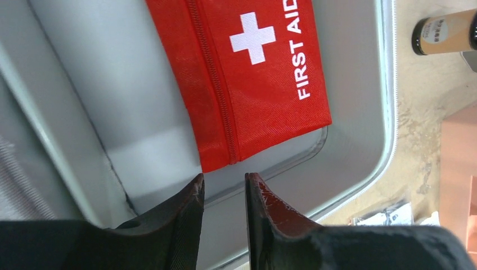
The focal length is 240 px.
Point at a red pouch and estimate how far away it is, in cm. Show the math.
Pixel: (241, 44)
Edges: (179, 85), (317, 39)
Apparent size = √((317 - 179)² + (85 - 39)²) = 145 px
Actual size ≈ 12.2 cm
Distance from the camera = focal length × actual size / apparent size = 240 × 12.2 / 145 = 20.2 cm
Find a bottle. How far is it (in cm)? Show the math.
Pixel: (444, 34)
Edges: (443, 16), (446, 51)
Apparent size = √((446 - 443)² + (51 - 16)²) = 35 px
Actual size ≈ 4.1 cm
Distance from the camera = focal length × actual size / apparent size = 240 × 4.1 / 35 = 28.1 cm
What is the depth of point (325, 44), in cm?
21.6
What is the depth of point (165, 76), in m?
0.185
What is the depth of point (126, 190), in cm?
19.1
